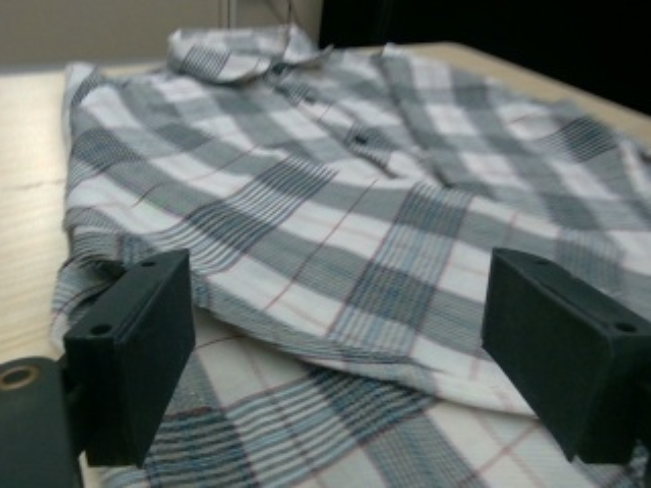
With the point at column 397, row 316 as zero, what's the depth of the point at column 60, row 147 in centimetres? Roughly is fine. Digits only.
8
